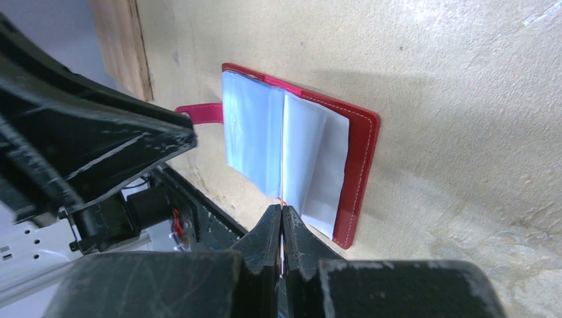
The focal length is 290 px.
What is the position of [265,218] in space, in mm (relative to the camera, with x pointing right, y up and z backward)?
(-9, -23, -117)

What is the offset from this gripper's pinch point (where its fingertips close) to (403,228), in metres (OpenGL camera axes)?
(0.072, -0.013, -0.022)

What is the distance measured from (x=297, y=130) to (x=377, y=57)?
2.89 inches

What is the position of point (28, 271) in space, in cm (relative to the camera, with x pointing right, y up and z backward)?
(-32.1, -13.4, -35.3)

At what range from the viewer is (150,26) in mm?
365

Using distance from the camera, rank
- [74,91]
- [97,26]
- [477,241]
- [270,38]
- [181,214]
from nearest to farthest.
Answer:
[477,241] → [74,91] → [270,38] → [181,214] → [97,26]

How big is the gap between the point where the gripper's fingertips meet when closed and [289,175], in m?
0.081

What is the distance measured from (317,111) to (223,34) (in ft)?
0.419

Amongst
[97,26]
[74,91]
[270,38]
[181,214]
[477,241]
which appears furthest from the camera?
[97,26]

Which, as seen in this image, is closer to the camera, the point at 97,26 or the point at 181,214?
the point at 181,214

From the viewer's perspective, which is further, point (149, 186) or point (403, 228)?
point (149, 186)

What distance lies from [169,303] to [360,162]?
158 mm

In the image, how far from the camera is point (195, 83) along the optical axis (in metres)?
0.318

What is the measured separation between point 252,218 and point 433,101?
22.5cm

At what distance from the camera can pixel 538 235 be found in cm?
12.0

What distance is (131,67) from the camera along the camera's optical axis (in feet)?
1.423

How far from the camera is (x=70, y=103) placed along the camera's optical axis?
15.0 cm

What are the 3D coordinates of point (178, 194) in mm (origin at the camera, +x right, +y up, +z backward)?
(-172, -50, -457)

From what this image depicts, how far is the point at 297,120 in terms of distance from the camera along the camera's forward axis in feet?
0.655

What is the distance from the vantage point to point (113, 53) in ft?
1.569

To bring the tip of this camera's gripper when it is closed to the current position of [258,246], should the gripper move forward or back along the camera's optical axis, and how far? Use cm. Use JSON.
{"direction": "back", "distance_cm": 6.1}

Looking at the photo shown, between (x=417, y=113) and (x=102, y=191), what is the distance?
0.619ft

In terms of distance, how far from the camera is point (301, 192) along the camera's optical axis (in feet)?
0.726

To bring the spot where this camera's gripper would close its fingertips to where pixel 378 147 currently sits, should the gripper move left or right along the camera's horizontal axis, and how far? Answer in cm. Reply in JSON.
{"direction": "right", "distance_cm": 5.5}

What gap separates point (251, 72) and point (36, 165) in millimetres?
152

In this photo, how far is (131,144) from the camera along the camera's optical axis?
181 millimetres
